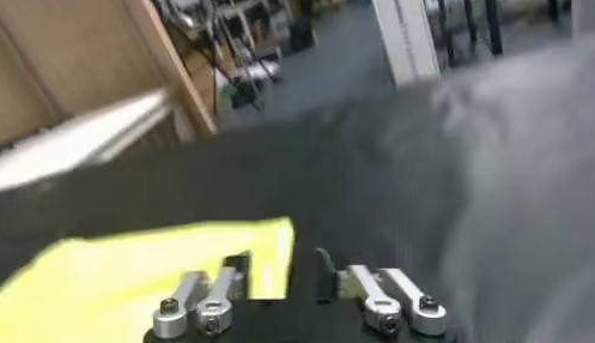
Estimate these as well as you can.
What's the depth of the spot at (74,5) in this frame?
Answer:
around 1.41 m
How much distance separates the camera from the spot at (117,47)?
Answer:
around 1.47 m
For this image, is the spot at (547,157) less than 0.17 m away from the camera? Reply YES or NO.
Answer:
NO
